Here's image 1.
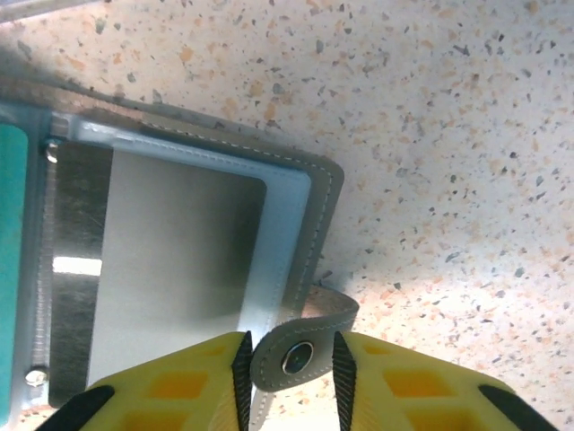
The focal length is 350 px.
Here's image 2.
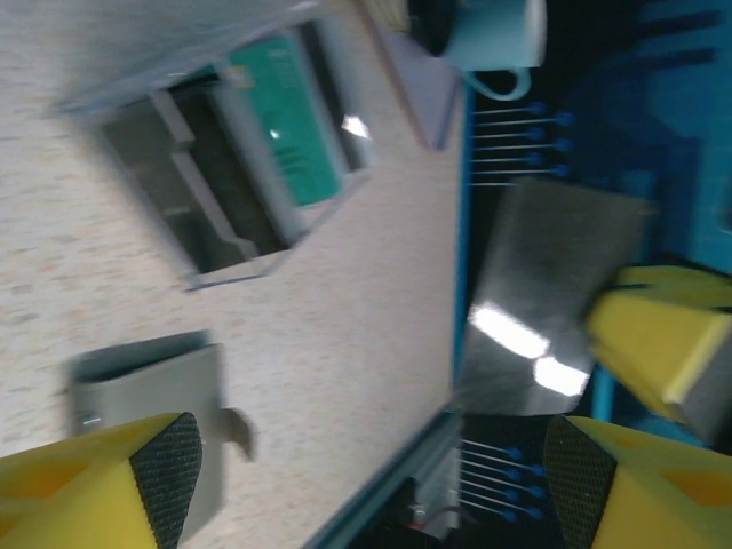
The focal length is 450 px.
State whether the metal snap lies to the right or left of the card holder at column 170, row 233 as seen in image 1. right
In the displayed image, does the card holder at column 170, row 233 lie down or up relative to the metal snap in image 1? up
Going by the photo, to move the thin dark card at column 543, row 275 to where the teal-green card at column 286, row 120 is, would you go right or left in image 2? left
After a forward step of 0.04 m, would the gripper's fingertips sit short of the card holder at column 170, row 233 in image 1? No
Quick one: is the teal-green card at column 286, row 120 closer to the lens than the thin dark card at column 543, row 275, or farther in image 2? farther
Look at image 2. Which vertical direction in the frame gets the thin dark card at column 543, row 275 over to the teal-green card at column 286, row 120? up
